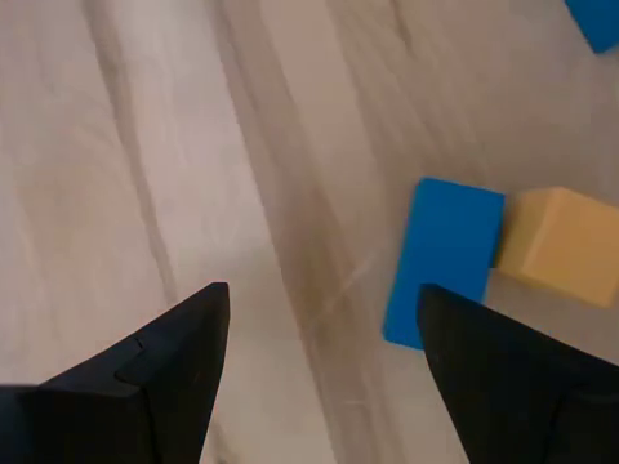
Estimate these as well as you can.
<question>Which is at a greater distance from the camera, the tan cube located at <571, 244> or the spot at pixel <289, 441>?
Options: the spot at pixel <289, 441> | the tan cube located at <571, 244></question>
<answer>the spot at pixel <289, 441></answer>
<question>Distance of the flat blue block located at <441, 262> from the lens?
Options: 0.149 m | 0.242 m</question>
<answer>0.149 m</answer>
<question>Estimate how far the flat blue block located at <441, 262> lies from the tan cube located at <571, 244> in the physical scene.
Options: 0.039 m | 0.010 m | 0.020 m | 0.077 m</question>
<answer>0.039 m</answer>
